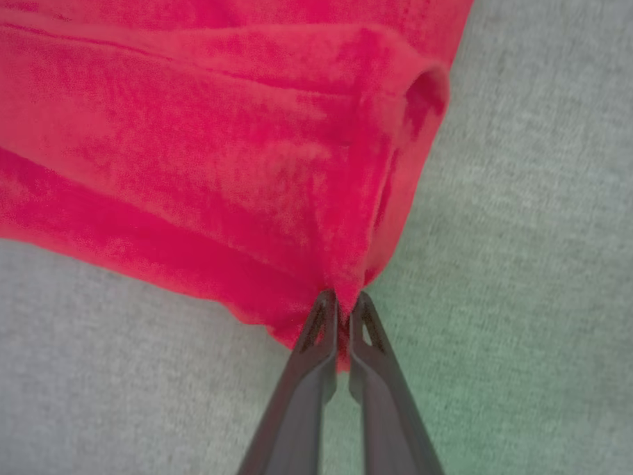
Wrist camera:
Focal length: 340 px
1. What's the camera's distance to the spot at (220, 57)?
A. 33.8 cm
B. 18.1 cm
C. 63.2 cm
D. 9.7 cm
D. 9.7 cm
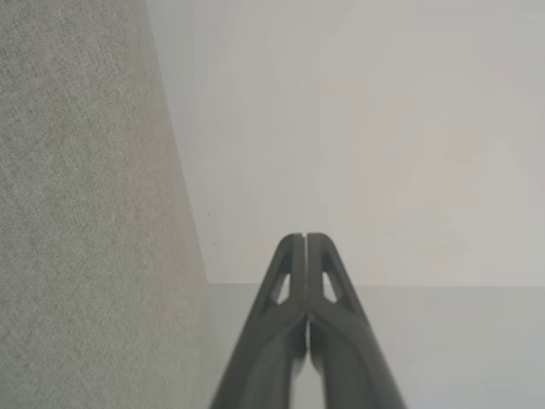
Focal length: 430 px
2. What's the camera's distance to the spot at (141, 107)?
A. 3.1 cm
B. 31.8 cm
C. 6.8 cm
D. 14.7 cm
B. 31.8 cm
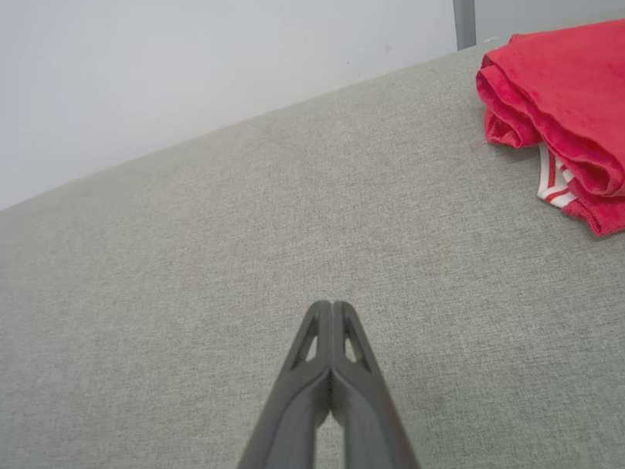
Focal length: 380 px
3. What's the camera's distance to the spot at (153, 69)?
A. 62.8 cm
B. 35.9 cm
A. 62.8 cm
